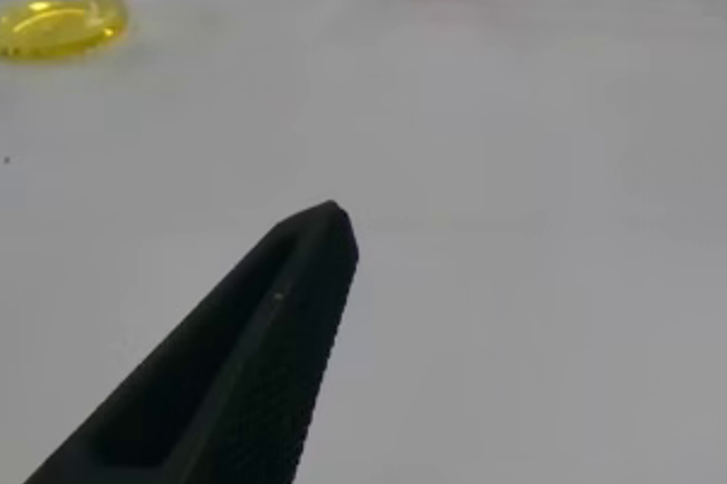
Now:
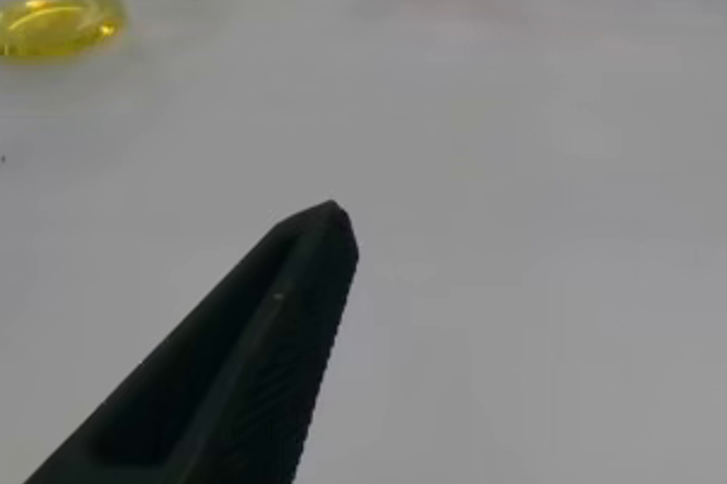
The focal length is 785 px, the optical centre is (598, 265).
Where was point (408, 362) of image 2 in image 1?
[410, 361]
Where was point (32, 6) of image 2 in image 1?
[36, 8]
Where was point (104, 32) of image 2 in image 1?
[108, 34]
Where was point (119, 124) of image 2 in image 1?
[122, 125]
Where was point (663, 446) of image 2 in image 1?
[663, 445]
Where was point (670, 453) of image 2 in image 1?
[670, 452]
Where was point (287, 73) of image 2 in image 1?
[289, 75]
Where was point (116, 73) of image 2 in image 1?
[119, 75]
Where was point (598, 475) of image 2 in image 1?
[599, 473]
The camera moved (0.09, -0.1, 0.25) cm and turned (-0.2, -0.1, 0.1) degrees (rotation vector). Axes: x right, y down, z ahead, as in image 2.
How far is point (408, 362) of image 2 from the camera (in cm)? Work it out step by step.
Match in image 1: (410, 361)
Lens distortion: small
Corrected for the turn = (410, 361) rotated by (0.2, 0.1, -0.1) degrees = (412, 359)
Shift in x = 412 - 408 = 4 px, too small to triangulate
Depth ≈ 27.9 cm
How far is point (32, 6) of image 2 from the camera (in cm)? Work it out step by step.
Match in image 1: (36, 8)
Lens distortion: too large to triangulate
Depth ≈ 39.2 cm
